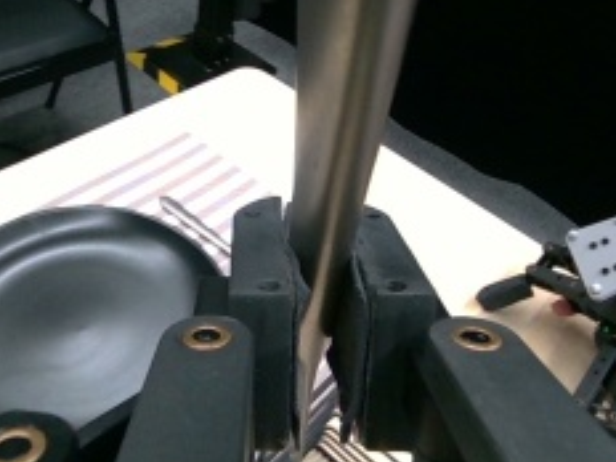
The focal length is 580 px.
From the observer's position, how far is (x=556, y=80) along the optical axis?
2.761 ft

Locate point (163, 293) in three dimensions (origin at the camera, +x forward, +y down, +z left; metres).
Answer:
(0.417, 0.046, 0.107)

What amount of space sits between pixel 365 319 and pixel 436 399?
0.01 m

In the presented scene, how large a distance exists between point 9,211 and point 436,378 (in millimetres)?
468

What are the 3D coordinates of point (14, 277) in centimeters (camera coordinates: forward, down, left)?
(40.1, 3.4, 21.3)

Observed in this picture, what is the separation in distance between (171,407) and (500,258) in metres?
0.50

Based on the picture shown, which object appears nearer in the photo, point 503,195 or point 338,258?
point 338,258

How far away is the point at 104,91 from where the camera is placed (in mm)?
1595

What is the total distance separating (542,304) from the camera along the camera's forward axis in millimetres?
492

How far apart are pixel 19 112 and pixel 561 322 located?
1.43 metres

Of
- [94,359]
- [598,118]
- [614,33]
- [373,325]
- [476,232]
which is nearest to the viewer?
[373,325]

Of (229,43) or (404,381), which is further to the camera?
(229,43)

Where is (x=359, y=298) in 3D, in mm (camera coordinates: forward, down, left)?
(83, 10, -7)

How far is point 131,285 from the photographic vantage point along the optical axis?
1.374 ft

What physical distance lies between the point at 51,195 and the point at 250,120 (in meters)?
0.22

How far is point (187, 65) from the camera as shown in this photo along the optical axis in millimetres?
1691

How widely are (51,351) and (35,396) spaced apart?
0.03m

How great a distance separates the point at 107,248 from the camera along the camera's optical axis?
432 millimetres

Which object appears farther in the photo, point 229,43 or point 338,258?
point 229,43

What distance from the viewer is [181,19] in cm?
194.0

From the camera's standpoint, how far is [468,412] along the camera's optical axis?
0.207 ft

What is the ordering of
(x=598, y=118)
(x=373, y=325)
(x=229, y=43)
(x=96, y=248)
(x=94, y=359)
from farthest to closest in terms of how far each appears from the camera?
(x=229, y=43) → (x=598, y=118) → (x=96, y=248) → (x=94, y=359) → (x=373, y=325)

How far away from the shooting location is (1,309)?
38.4 centimetres
